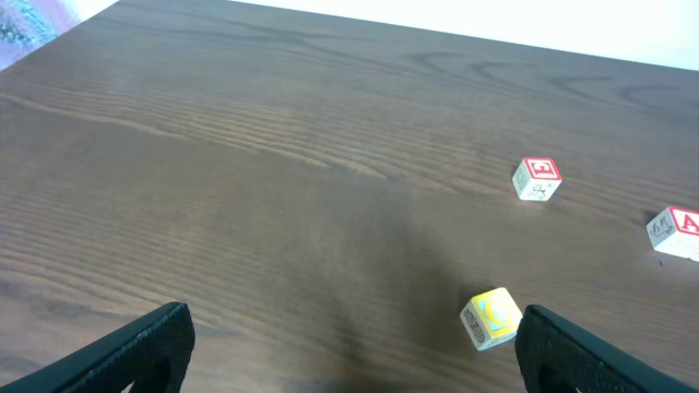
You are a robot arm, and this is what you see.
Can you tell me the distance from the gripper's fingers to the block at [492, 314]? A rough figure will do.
Approximately 18cm.
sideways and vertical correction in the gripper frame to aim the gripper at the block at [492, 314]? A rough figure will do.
10cm right / 11cm down.
